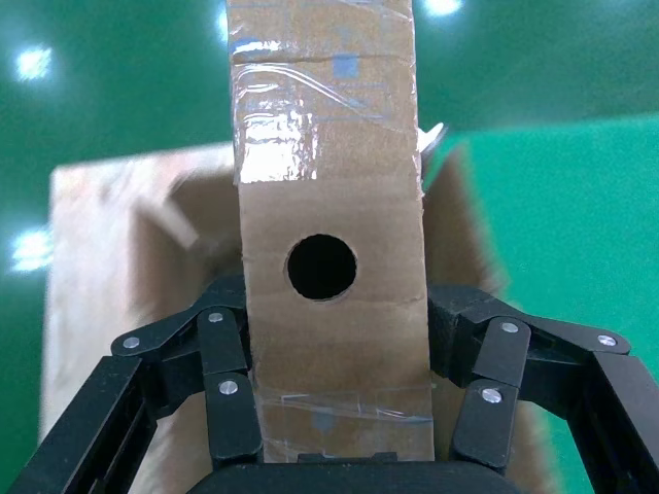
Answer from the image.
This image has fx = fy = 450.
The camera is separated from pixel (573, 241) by 594 mm.
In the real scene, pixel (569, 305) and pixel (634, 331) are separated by 81 mm, point to point.
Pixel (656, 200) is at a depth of 613 mm.
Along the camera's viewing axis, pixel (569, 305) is 575 mm out.
